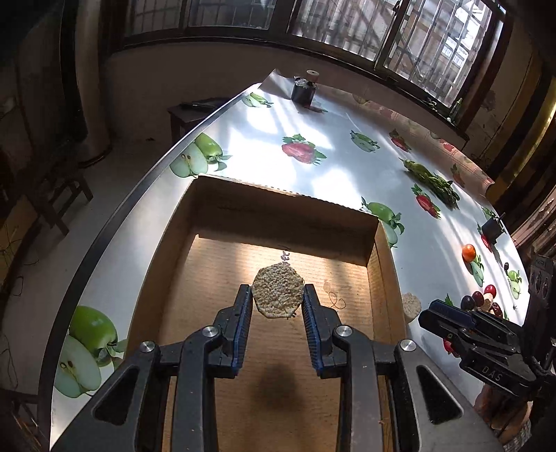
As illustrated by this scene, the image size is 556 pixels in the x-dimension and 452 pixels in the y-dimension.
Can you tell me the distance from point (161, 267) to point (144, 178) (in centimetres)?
14.2

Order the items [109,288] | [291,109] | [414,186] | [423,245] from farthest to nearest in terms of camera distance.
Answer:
[291,109]
[414,186]
[423,245]
[109,288]

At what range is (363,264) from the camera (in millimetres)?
224

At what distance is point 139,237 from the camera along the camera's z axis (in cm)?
16.8

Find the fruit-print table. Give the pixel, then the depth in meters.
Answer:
[333,167], 0.328 meters

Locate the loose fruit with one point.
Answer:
(481, 300)

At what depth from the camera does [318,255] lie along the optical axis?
0.712 feet

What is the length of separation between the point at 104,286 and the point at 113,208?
1.263 metres

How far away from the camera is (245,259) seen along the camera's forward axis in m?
0.196

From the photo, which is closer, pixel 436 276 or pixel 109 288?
pixel 109 288

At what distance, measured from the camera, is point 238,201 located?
0.696 ft

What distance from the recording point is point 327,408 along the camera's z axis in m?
0.130

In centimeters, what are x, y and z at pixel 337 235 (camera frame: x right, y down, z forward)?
(6.9, 0.1, 23.8)

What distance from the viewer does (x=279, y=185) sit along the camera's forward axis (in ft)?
0.897

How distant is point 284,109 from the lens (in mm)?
436

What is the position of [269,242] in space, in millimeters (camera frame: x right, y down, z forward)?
(-7, 8, 213)

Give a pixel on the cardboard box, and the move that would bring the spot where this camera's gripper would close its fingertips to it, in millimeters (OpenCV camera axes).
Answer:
(285,208), offset (9, -61, 90)

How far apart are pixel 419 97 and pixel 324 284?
143.5 centimetres

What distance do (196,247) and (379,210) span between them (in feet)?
0.837

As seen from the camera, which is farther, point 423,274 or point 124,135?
point 124,135
